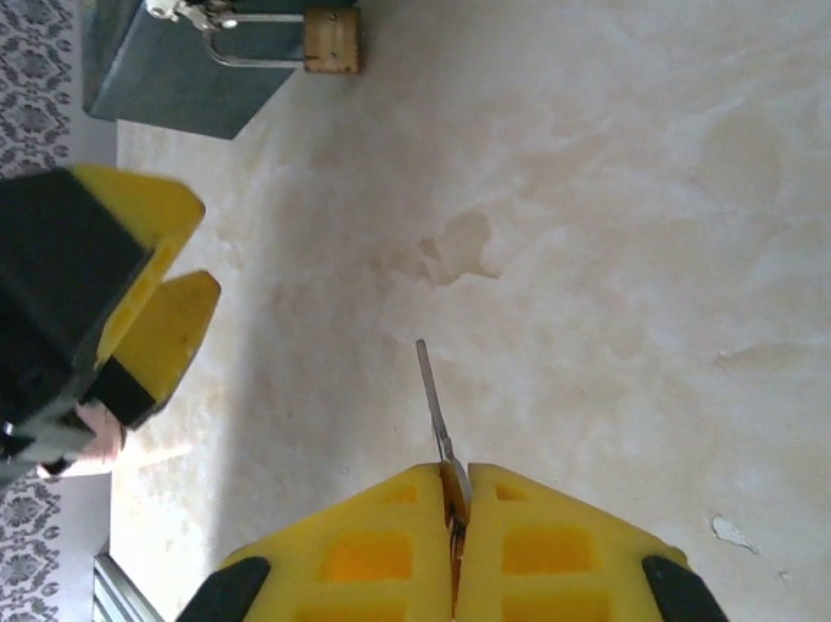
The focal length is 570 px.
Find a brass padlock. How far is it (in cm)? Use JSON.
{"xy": [331, 29], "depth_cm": 25.8}
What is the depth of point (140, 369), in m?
0.259
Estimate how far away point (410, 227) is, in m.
0.243
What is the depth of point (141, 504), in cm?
51.1
